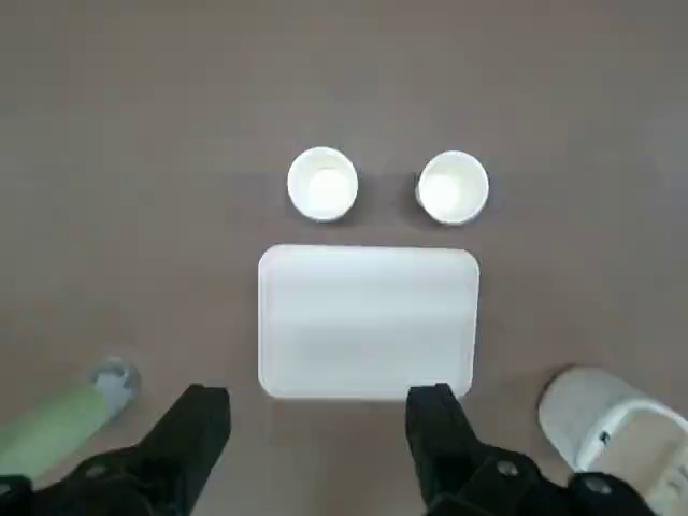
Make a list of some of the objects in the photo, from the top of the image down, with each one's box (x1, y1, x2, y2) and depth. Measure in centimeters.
white cup: [287, 147, 358, 221], 56.3 cm
white cup: [416, 150, 489, 225], 55.9 cm
white plastic container: [258, 245, 479, 400], 58.5 cm
white plastic container: [539, 368, 688, 516], 48.4 cm

